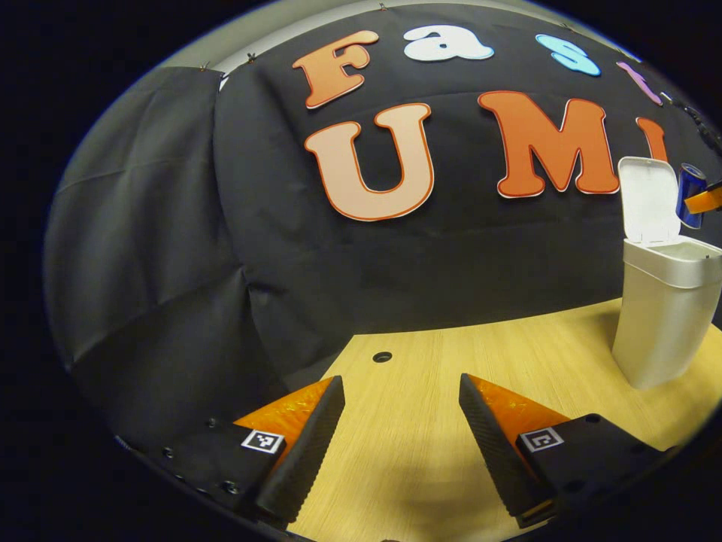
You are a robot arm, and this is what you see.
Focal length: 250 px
1. Depth-wise, which is further back, the spot at [514, 403] or the wooden table located at [409, 452]?
The wooden table located at [409, 452]
2. What's the depth to the spot at [228, 330]?
About 53.7 cm
3. Looking at this photo, what's the depth of the spot at [262, 332]?
About 64.8 cm
4. Can you see whether the spot at [359, 298] or the spot at [499, 276] is farther from the camera?
The spot at [359, 298]
